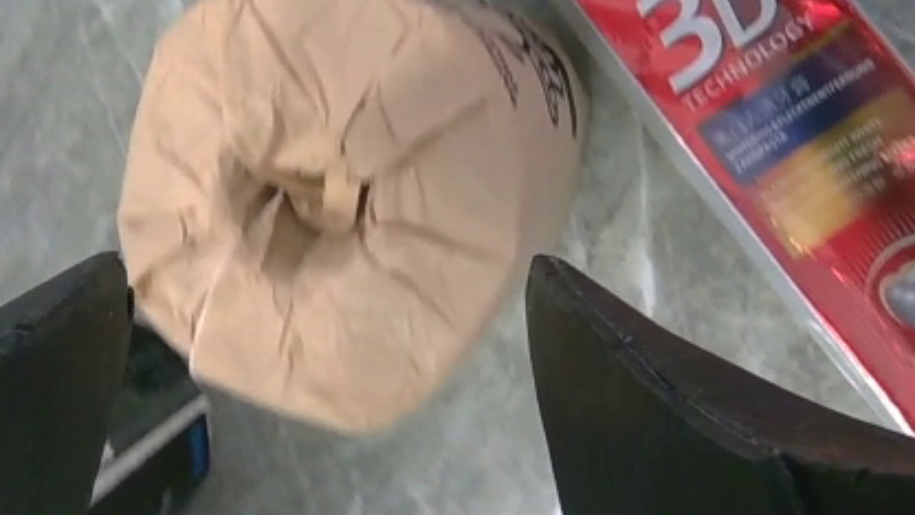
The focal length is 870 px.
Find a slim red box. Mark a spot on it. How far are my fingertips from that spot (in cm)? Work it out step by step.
Where the fingertips would meet: at (325, 279), depth: about 14.9 cm
Slim red box: at (746, 56), depth: about 23.0 cm
Ahead = object depth - fingertip depth = 23.0 - 14.9 = 8.1 cm
Right of the fingertips: about 11.0 cm
Down from the fingertips: about -4.9 cm
Straight-line distance = sqrt(ahead^2 + right^2 + down^2) = sqrt(8.1^2 + 11.0^2 + (-4.9)^2) = 14.5 cm
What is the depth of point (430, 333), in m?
0.189
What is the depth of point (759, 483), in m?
0.062
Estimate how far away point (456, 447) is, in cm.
31.1
